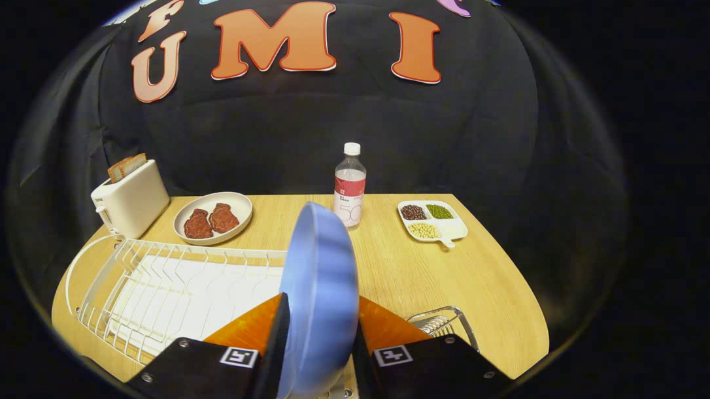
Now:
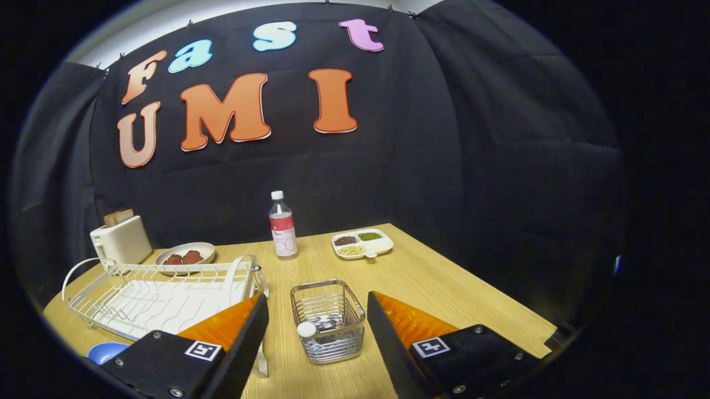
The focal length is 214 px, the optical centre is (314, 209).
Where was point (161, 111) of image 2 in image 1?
[186, 39]
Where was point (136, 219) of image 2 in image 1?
[150, 164]
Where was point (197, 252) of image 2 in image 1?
[227, 206]
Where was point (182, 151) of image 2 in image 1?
[212, 79]
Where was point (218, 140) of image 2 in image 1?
[262, 68]
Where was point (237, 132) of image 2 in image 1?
[290, 61]
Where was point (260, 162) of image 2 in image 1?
[318, 98]
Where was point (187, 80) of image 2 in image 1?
[223, 8]
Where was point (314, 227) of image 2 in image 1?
[374, 184]
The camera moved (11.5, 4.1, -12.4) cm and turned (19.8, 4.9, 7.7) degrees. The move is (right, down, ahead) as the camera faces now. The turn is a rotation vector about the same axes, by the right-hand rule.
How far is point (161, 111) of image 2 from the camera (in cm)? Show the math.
Same point in image 1: (186, 39)
Lens distortion: too large to triangulate
Estimated depth ≈ 61.1 cm
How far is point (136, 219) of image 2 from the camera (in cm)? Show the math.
Same point in image 1: (150, 164)
Lens distortion: too large to triangulate
Estimated depth ≈ 53.3 cm
